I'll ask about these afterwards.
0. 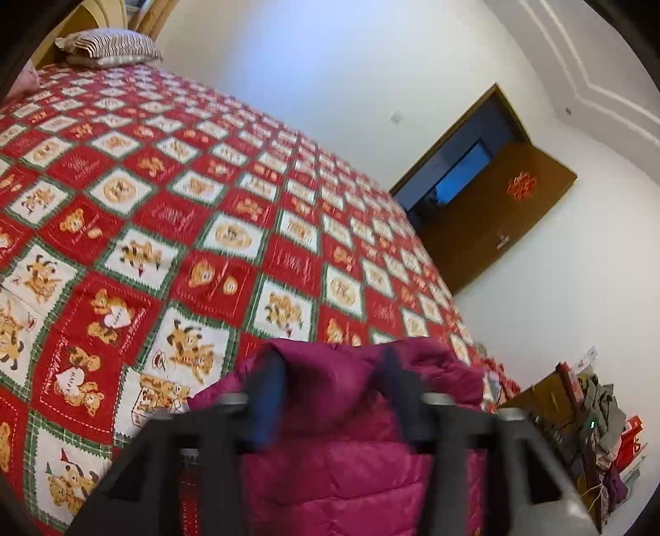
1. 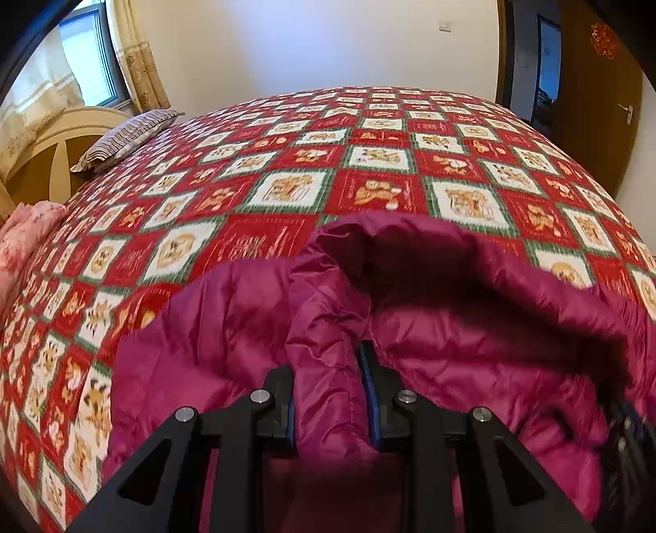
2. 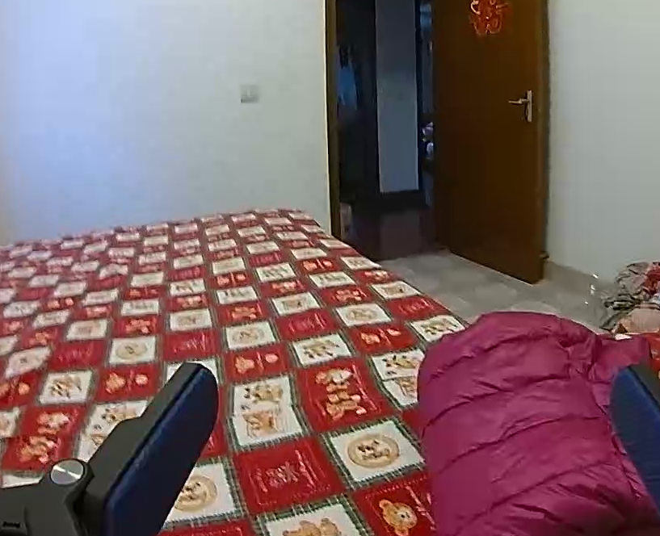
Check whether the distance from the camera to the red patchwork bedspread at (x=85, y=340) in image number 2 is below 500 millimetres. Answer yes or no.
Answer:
no
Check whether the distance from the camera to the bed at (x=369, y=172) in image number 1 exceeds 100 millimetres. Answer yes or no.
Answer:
yes
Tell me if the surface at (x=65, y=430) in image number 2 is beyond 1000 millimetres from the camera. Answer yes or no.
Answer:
no
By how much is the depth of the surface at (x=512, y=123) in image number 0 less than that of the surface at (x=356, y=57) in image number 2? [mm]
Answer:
2349
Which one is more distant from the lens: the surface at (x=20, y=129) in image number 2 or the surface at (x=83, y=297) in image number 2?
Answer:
surface at (x=20, y=129) in image number 2
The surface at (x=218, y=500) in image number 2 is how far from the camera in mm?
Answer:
438
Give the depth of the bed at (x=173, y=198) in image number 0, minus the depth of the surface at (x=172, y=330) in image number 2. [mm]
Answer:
-515
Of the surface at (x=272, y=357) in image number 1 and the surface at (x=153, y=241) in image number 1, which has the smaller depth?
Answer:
surface at (x=272, y=357) in image number 1
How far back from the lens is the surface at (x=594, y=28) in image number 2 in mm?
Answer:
1809
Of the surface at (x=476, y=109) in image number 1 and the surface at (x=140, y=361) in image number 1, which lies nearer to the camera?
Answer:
surface at (x=140, y=361) in image number 1
